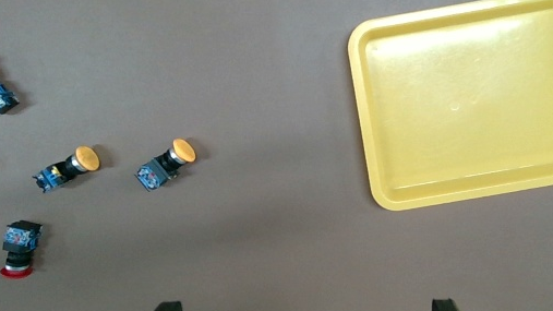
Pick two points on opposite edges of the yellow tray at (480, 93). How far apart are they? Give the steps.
Physical size ≈ 26.2 cm
Edge pixels: (468, 3), (500, 192)
Apparent size = √((500 − 468)² + (192 − 3)²) = 192 px
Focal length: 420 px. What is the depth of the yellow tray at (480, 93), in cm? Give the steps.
Distance = focal length × physical size / apparent size = 420 × 26.2 / 192 = 57.3 cm
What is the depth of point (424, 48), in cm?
58.4
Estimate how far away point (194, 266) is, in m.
0.642
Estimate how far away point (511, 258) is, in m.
0.640
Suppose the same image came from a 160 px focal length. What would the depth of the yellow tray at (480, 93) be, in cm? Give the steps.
Distance = focal length × physical size / apparent size = 160 × 26.2 / 192 = 21.8 cm
